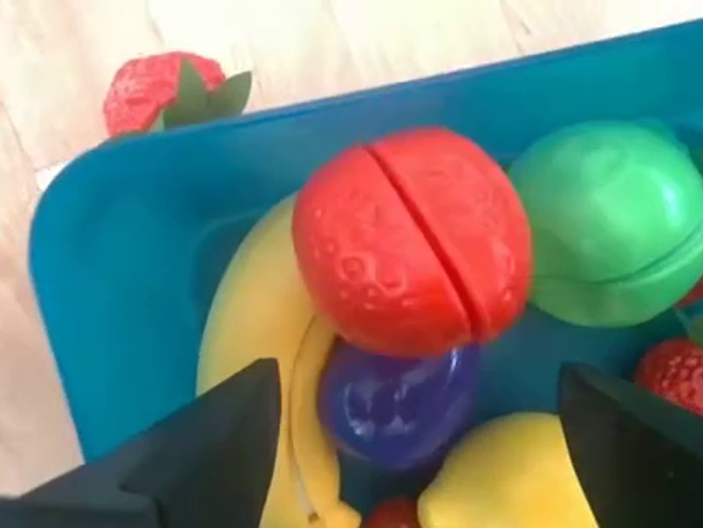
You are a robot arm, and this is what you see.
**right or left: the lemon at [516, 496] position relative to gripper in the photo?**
Right

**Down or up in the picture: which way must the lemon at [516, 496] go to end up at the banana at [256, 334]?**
Up

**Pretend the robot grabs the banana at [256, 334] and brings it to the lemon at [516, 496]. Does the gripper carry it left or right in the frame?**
Right

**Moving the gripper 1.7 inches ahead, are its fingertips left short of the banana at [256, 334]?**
No

